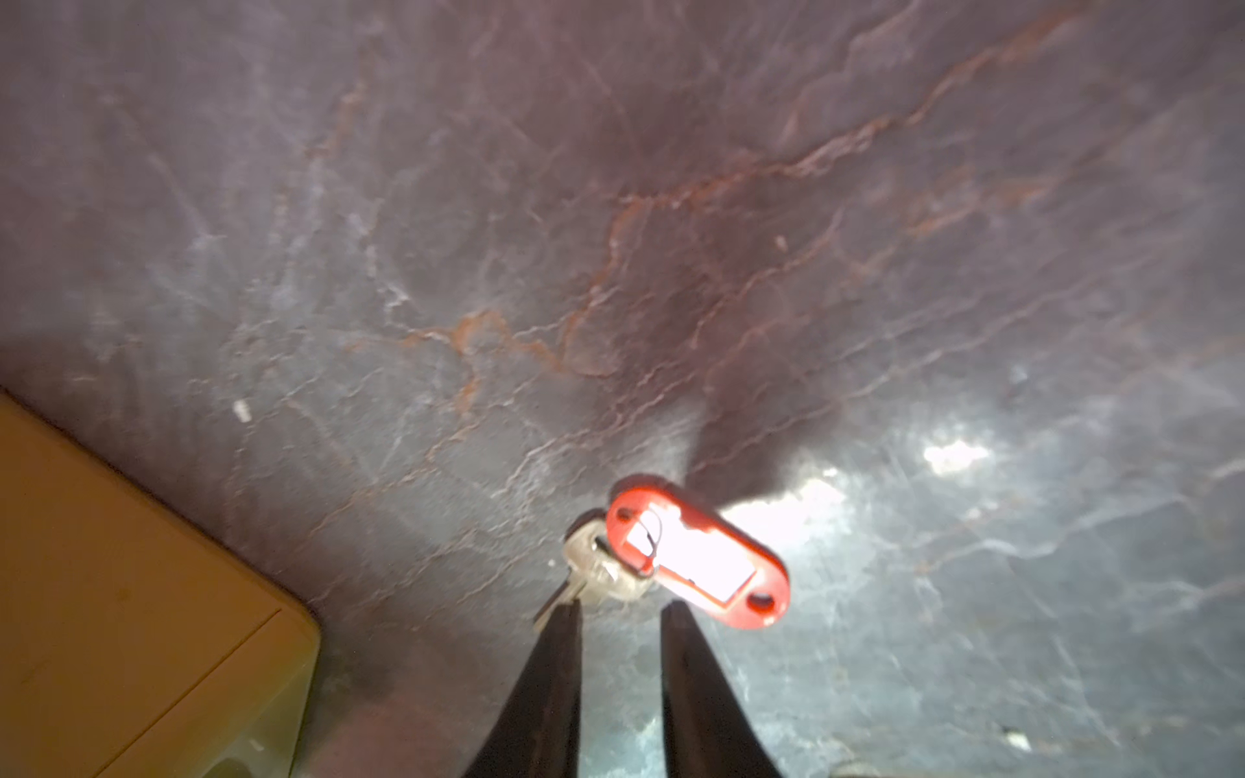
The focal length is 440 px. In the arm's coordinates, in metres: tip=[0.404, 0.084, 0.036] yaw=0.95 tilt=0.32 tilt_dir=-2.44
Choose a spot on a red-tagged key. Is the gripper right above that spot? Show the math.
Red-tagged key: pixel (672, 539)
Spot straight below the gripper: (642, 558)
Error right in the image: about 0.007 m
Error up in the image: about 0.007 m
Image right, in the arm's axes = (cos(yaw), sin(yaw)) = (cos(0.95), sin(0.95)) = (0.582, 0.813)
Image up, in the arm's axes = (-sin(yaw), cos(yaw)) = (-0.813, 0.582)
Move = error right * image right + error up * image up = 0.007 * (0.582, 0.813) + 0.007 * (-0.813, 0.582) = (-0.002, 0.010) m
Target = tip + move = (0.404, 0.084) + (-0.002, 0.010) = (0.402, 0.094) m
Length of the move = sqrt((-0.002)^2 + 0.010^2) = 0.010 m
Lined up (within 0.02 m)? 0.010 < 0.02, so yes
